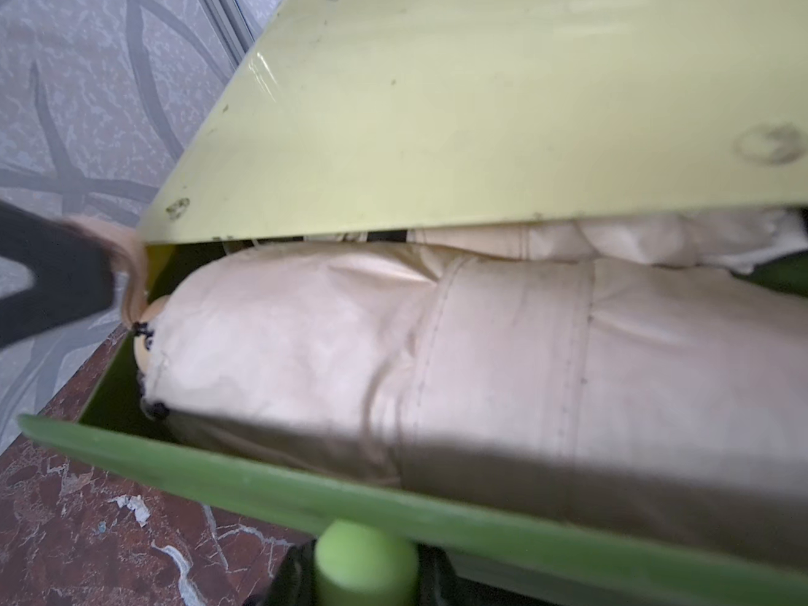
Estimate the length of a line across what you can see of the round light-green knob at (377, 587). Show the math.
True span ~ 2.0 cm
Endpoints: (315, 580), (416, 592)
Apparent span = sqrt((416 - 315)**2 + (592 - 580)**2) = 102 px
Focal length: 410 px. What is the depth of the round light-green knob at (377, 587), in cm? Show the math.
Depth = focal length * true span / apparent span = 410 * 2.0 / 102 = 8.0 cm
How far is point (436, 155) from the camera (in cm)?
10.0
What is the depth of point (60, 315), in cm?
8.1
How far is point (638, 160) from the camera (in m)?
0.080
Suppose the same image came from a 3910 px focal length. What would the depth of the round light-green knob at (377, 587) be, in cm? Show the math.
Depth = focal length * true span / apparent span = 3910 * 2.0 / 102 = 76.7 cm
